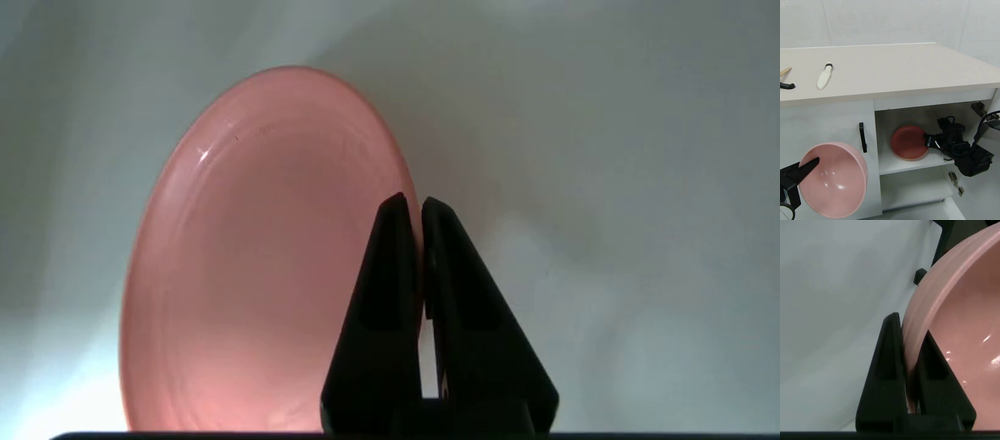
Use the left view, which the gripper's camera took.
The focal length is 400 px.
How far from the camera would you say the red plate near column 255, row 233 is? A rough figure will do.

About 17 cm.

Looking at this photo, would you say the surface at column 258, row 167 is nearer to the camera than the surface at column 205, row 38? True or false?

True.

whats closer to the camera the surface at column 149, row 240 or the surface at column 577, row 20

The surface at column 577, row 20.

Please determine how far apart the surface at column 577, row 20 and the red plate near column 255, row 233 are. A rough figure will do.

About 15 cm.

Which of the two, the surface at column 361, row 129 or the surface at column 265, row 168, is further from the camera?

The surface at column 265, row 168.

